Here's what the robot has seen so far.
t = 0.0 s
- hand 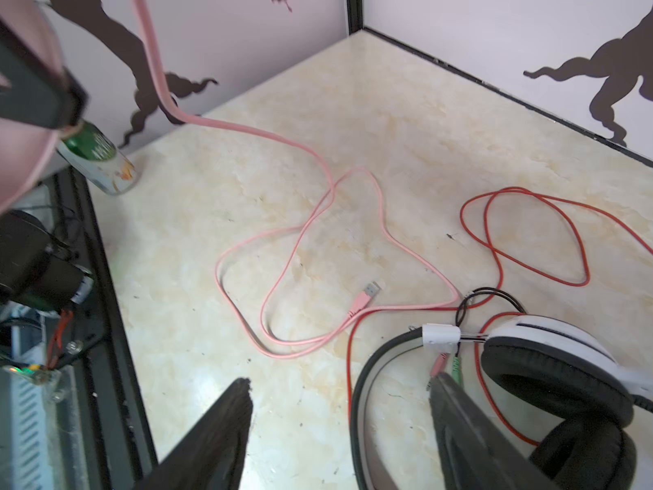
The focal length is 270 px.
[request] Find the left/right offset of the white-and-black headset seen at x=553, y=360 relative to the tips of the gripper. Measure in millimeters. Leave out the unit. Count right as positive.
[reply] 161
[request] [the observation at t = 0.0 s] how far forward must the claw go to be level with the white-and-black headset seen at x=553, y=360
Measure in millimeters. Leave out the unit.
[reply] 78
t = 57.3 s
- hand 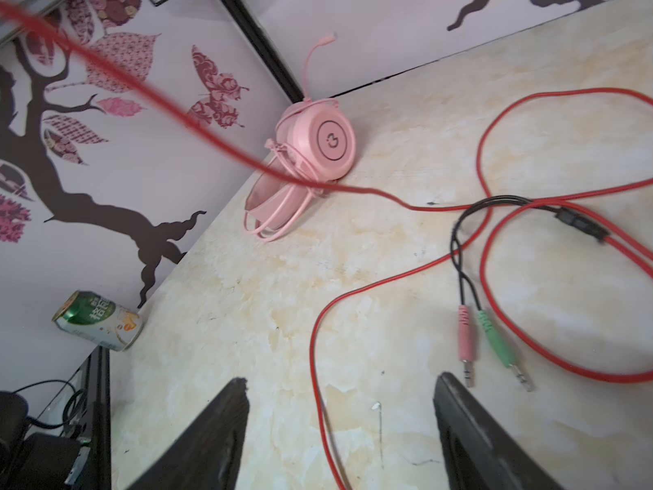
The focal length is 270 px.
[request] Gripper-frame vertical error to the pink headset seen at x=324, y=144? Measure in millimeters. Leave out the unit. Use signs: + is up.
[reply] 18
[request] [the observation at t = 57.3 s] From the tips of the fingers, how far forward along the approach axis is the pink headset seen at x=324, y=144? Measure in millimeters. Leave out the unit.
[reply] 325
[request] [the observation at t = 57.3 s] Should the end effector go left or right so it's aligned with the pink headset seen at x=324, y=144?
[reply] left
